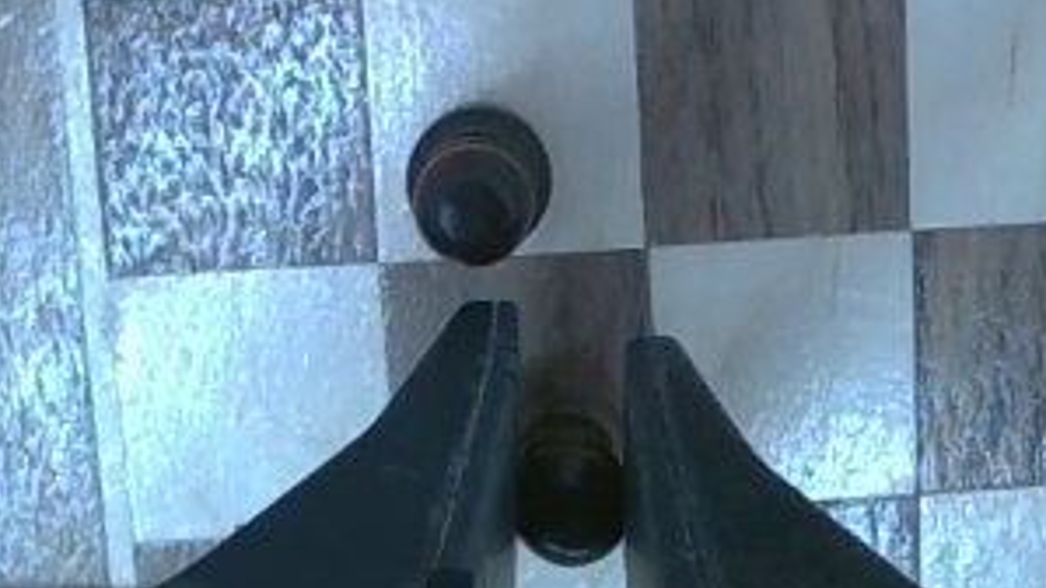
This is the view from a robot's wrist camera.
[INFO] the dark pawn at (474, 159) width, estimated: 1.6cm
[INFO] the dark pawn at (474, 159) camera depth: 15.5cm
